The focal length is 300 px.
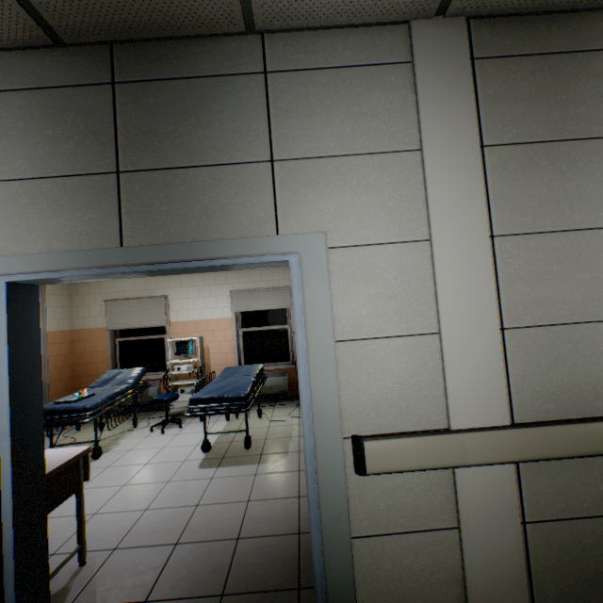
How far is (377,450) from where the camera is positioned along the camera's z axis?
1479 millimetres

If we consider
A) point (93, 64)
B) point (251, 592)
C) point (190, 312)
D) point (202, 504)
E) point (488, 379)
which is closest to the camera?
point (488, 379)

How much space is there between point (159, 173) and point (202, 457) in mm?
3698

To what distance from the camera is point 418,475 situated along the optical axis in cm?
153

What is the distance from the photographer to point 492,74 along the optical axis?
1.63 meters

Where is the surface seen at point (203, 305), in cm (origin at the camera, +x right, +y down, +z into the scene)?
(-212, 9, 655)

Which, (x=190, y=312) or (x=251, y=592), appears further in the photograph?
(x=190, y=312)

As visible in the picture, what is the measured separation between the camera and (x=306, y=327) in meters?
1.53

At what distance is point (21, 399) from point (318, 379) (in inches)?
61.9

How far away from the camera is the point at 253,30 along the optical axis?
1608mm

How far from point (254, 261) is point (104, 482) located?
12.1 ft

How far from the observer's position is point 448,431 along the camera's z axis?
4.87 feet

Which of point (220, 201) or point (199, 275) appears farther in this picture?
point (199, 275)

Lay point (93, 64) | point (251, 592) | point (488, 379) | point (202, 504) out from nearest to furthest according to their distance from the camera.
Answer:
1. point (488, 379)
2. point (93, 64)
3. point (251, 592)
4. point (202, 504)

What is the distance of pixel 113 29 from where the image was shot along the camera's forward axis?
5.03 ft

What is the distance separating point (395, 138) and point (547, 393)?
1.54 m

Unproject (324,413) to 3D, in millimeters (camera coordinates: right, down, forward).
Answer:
(116, 560, 1512)

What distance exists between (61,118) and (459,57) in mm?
2137

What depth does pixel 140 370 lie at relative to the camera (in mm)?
5727

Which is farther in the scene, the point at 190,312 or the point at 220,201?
the point at 190,312

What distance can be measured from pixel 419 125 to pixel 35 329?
2.39 meters

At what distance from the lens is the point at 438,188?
156 cm

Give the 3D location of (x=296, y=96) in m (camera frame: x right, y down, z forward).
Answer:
(-0.03, -1.10, 1.62)
